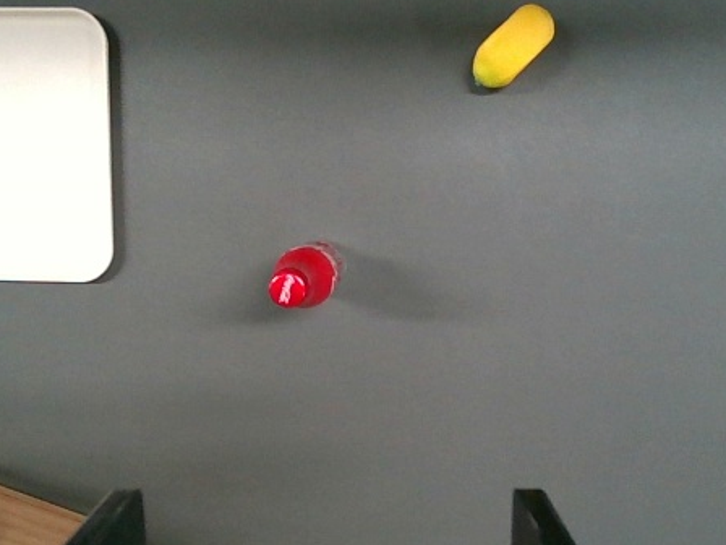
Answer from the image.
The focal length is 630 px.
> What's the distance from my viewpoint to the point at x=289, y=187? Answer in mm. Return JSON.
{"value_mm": 618}
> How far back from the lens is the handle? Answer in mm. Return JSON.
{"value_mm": null}
